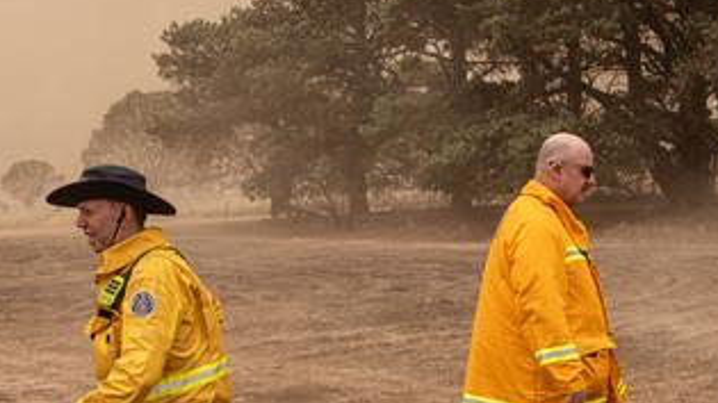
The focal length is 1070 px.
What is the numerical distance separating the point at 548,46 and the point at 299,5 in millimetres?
15187

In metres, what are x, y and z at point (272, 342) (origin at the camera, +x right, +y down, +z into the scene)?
(-1.06, 1.77, 13.59)

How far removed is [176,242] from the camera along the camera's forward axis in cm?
3705

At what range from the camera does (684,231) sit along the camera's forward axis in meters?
26.3

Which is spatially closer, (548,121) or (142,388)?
(142,388)

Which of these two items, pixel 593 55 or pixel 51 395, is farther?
pixel 593 55

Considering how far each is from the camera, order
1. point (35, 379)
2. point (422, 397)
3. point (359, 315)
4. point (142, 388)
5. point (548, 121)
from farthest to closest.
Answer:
point (548, 121), point (359, 315), point (35, 379), point (422, 397), point (142, 388)

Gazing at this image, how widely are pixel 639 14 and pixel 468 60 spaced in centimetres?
700

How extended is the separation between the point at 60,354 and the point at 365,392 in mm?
5047

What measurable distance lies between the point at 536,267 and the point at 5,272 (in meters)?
23.3

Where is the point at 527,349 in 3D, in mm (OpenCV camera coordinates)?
(704, 621, 4421)

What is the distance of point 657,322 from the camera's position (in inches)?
528

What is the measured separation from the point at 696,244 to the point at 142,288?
68.2ft

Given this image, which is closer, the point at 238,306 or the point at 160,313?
the point at 160,313

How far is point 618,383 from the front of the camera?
459 cm

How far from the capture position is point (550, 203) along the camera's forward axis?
4533mm

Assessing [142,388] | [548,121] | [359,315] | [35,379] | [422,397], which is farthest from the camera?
[548,121]

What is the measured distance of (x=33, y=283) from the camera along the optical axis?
22.8 metres

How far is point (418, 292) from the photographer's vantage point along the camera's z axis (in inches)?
695

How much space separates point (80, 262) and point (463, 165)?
999cm

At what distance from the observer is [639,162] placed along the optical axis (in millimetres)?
29180

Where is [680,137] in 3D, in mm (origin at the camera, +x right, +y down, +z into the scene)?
(9031, -1811, 29311)

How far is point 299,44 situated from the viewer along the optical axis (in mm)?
37627
